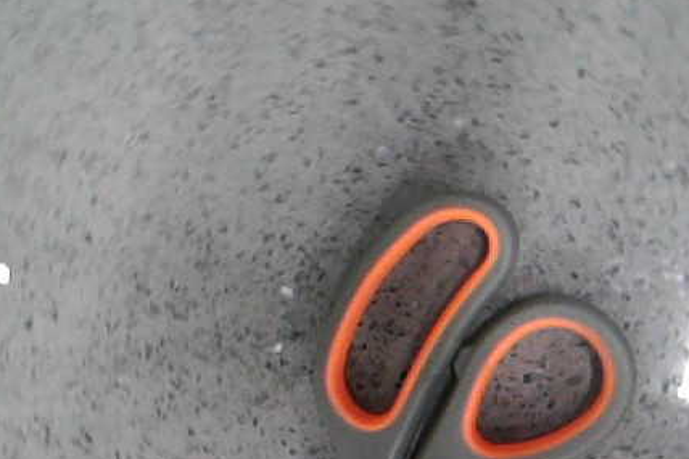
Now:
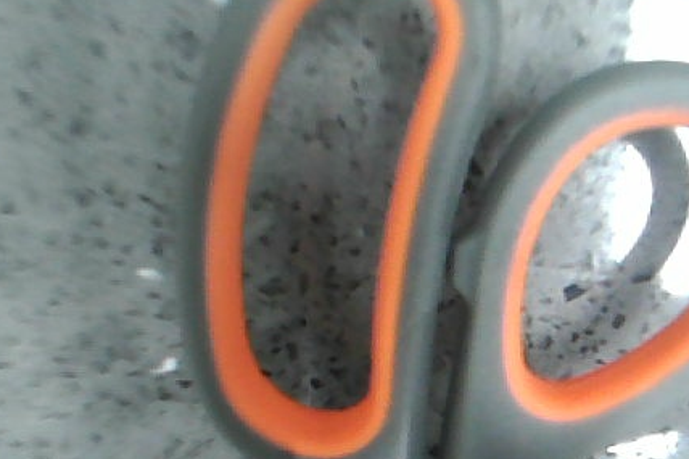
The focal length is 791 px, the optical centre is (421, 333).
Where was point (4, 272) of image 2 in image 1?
[205, 266]
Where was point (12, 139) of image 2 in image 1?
[239, 194]
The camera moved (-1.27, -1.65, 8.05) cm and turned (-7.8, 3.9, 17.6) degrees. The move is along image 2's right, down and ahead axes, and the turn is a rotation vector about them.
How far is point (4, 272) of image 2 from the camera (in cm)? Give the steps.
Match in image 1: (205, 266)
Lens distortion: small
Corrected for the turn = (205, 266) rotated by (7.8, -3.9, -17.6) degrees = (115, 235)
Parallax in x = 115 - 4 = 111 px
Pixels from centre = 115 - 421 = -306 px
Depth = (focal length · move right - pixels from centre · move ahead) / parallax = (791 · (-1.27) - (-306) · 8.05) / 111 = (-1004.57 - (-2463.3)) / 111 = 1458.73 / 111 = 13.1 cm
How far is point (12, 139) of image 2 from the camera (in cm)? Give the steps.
Match in image 1: (239, 194)
Lens distortion: small
Corrected for the turn = (239, 194) rotated by (7.8, -3.9, -17.6) degrees = (123, 151)
Parallax in x = 123 - 12 = 111 px
Pixels from centre = 123 - 421 = -298 px
Depth = (focal length · move right - pixels from centre · move ahead) / parallax = (791 · (-1.27) - (-298) · 8.05) / 111 = (-1004.57 - (-2398.9)) / 111 = 1394.33 / 111 = 12.6 cm
